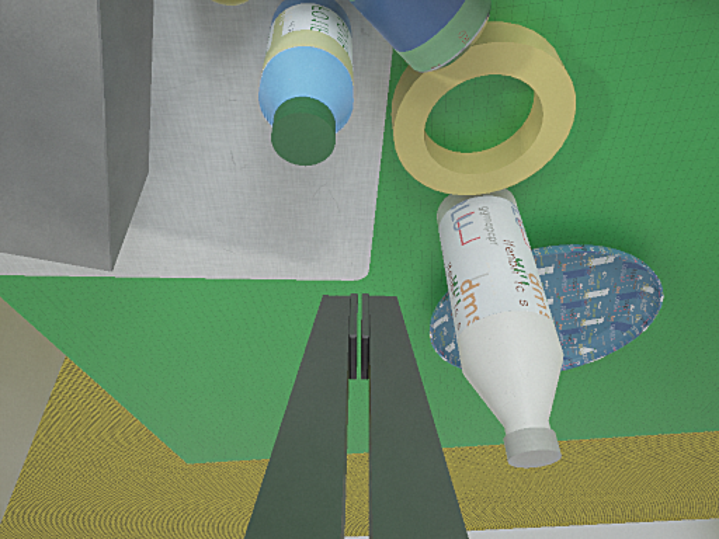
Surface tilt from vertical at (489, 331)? 0 degrees
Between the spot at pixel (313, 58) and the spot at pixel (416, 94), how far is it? 9.0cm
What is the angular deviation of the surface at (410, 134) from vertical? 90 degrees
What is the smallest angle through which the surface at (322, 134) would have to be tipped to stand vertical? 90 degrees
